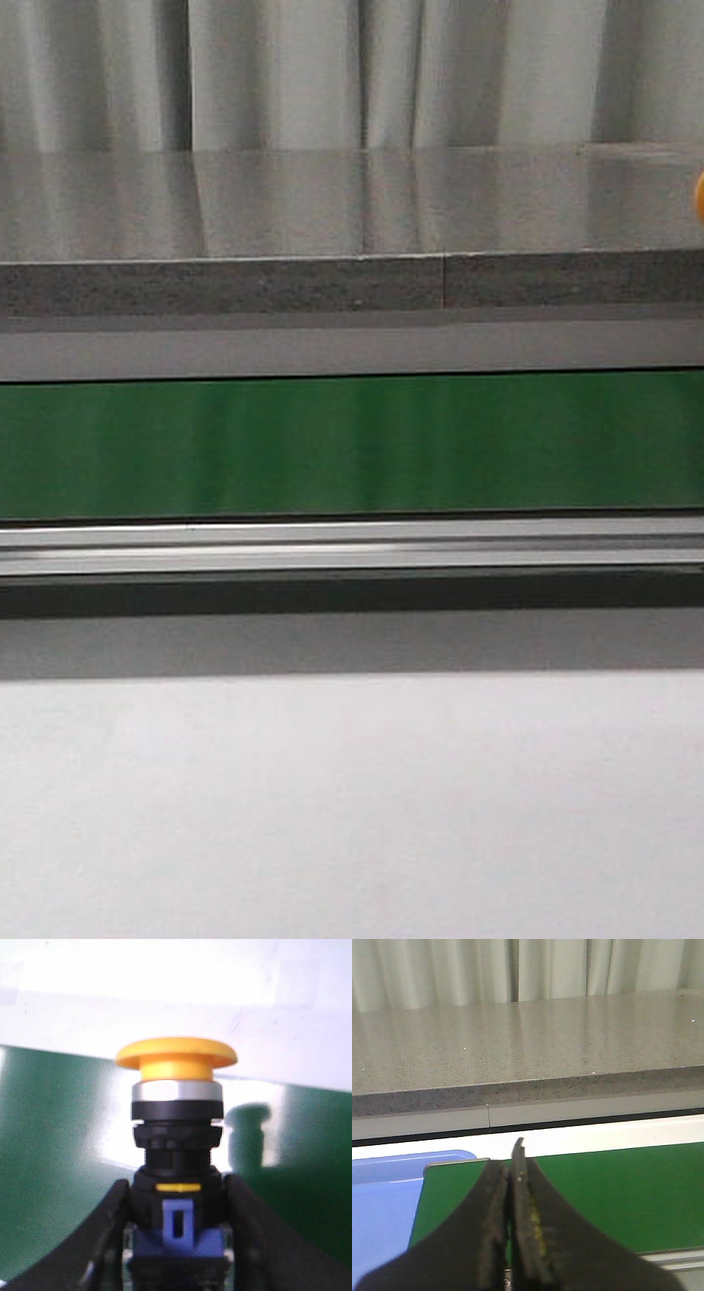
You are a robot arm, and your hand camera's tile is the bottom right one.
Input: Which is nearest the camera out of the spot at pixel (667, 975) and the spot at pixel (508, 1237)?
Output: the spot at pixel (508, 1237)
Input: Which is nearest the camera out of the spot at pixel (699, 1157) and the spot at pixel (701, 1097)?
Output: the spot at pixel (699, 1157)
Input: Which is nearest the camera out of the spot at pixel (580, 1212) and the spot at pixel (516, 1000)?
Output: the spot at pixel (580, 1212)
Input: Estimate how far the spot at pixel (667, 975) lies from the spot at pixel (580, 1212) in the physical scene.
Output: 40.2 inches
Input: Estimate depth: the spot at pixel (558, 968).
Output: 42.6 inches
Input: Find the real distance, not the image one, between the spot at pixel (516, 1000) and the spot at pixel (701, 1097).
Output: 26.6 inches
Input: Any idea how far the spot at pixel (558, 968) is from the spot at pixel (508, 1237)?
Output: 43.0 inches
